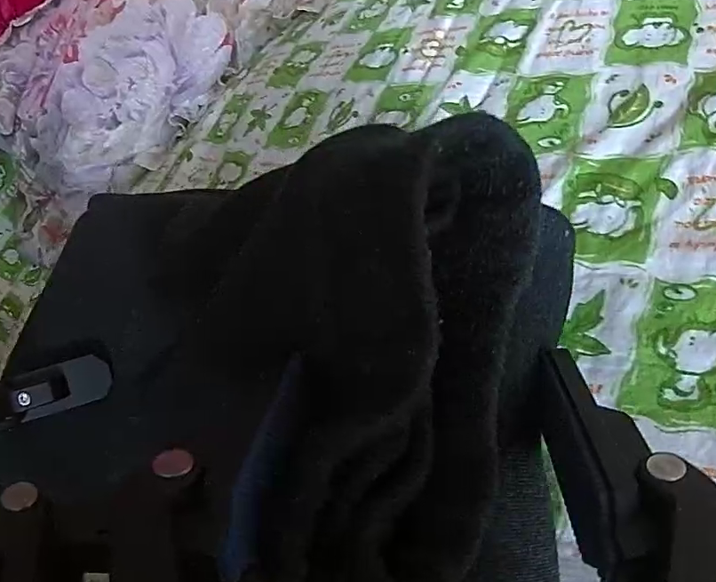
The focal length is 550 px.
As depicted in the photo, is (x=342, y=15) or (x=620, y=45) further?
(x=342, y=15)

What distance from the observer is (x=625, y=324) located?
14.8cm

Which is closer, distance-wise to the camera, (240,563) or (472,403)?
(240,563)

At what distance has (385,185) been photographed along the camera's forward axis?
0.097m

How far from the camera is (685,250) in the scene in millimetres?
146

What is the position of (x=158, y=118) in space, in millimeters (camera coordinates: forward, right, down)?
(426, -172, -140)

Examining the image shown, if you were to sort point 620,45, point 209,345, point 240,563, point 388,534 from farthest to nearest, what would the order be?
point 620,45
point 209,345
point 388,534
point 240,563

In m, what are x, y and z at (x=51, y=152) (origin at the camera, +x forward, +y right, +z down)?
(0.424, -0.277, -0.113)

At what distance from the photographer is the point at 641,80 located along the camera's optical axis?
0.184 m

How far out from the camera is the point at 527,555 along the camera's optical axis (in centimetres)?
10.1

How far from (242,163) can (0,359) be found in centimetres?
29.4

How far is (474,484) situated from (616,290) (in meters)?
0.090

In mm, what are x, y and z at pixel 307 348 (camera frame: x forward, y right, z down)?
(109, -10, 12)

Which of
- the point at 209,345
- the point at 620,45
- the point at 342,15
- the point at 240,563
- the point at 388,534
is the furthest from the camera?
the point at 342,15

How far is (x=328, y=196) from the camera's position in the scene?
0.344 feet

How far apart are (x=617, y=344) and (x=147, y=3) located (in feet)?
1.504

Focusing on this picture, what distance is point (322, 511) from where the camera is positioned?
0.306ft

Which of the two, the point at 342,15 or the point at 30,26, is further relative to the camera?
the point at 30,26

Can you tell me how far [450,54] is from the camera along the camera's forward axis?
0.258 metres

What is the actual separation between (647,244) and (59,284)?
241mm

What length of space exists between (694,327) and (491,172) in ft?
0.259

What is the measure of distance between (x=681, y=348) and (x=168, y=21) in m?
0.450

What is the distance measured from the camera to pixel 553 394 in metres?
0.102
